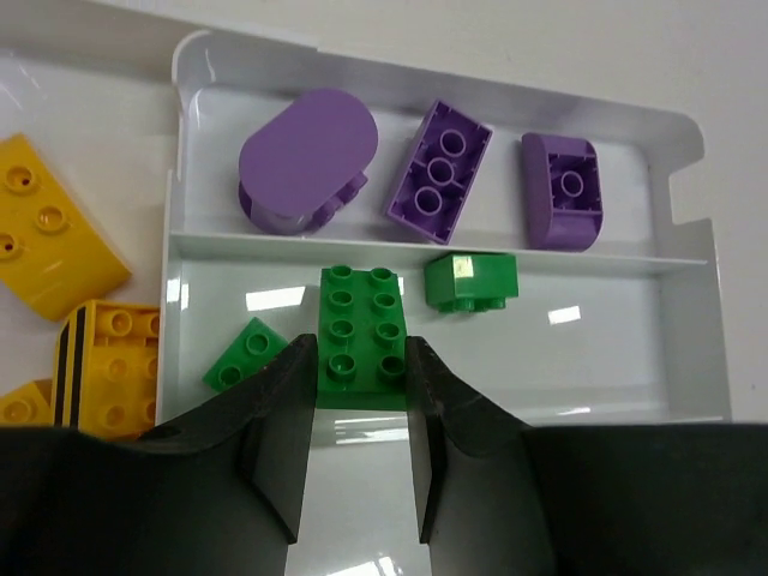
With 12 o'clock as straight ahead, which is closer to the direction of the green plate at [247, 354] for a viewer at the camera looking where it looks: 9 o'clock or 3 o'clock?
9 o'clock
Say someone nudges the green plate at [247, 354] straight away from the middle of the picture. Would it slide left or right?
left
